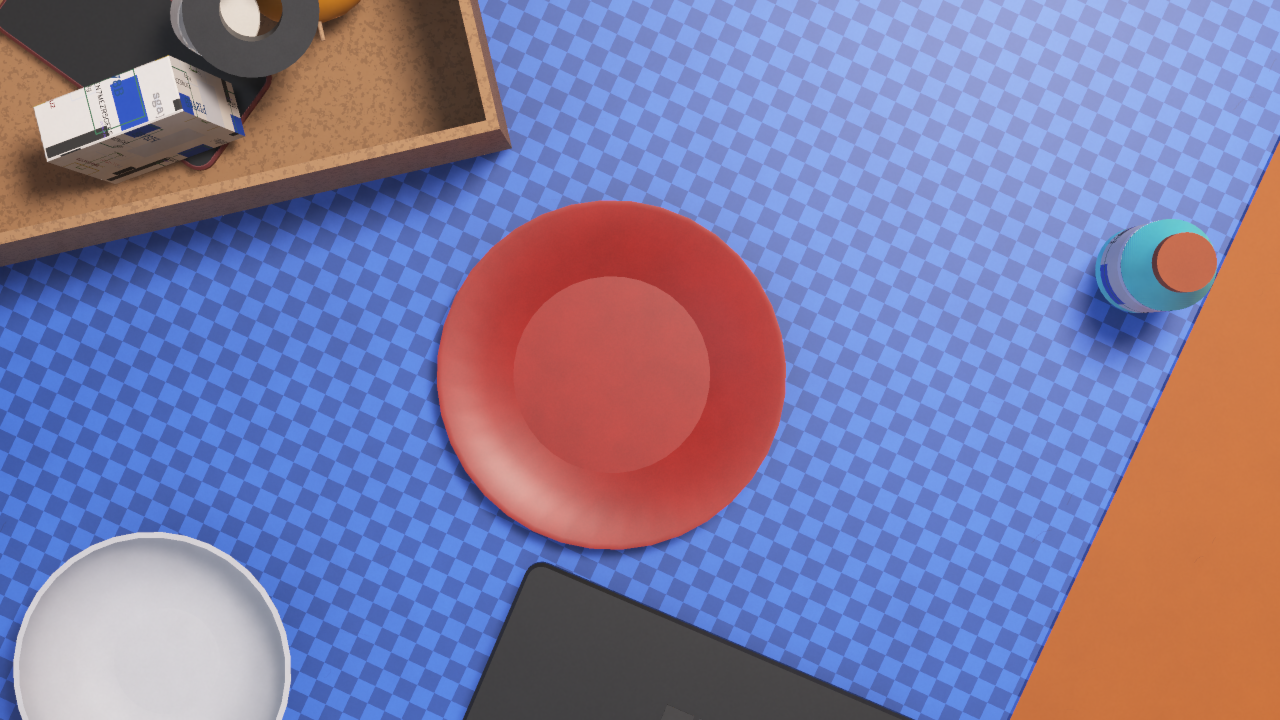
Input: From the camera, how far is the bottle at x=1156, y=267? No need to be exact. Tell me briefly.
Output: It's about 1.2 meters away.
Input: The bowl at x=152, y=637 — depth? No need to be exact. Tell me briefly.
Output: Close to 1.4 meters.
Input: Which of the box at x=139, y=120 and point x=1148, y=519 is at the front, depth-wise? Tell me briefly.
Output: The box at x=139, y=120, it seems.
Input: Farther one, point x=1269, y=40 or point x=1242, y=418? Tell me briefly.
Output: Probably point x=1242, y=418.
Input: I'd like the distance from the camera to point x=782, y=519. No need to be exact. Tell me briefly.
Output: Estimated at 1.4 meters.
